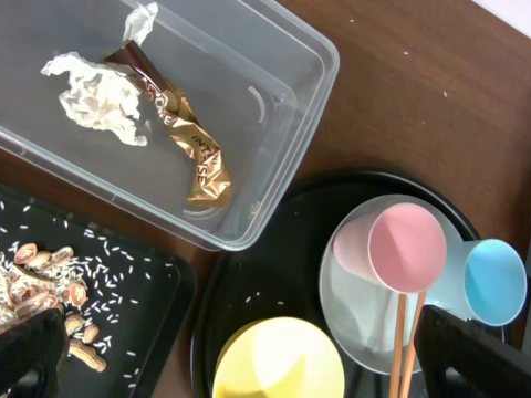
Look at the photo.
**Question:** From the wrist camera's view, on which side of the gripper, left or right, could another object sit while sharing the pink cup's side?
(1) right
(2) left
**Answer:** 1

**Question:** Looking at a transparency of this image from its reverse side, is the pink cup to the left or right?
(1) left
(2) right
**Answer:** 1

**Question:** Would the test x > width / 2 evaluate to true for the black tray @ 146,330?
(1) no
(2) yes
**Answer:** 1

